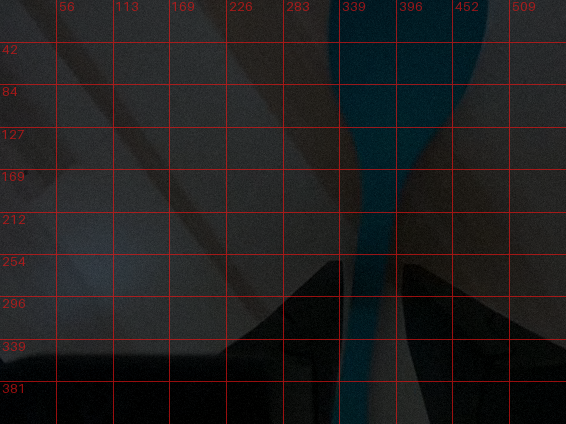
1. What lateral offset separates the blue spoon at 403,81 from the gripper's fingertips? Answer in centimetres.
Close to 0.5cm right.
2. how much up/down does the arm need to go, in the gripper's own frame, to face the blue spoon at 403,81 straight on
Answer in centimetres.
Estimate: 5.3cm up.
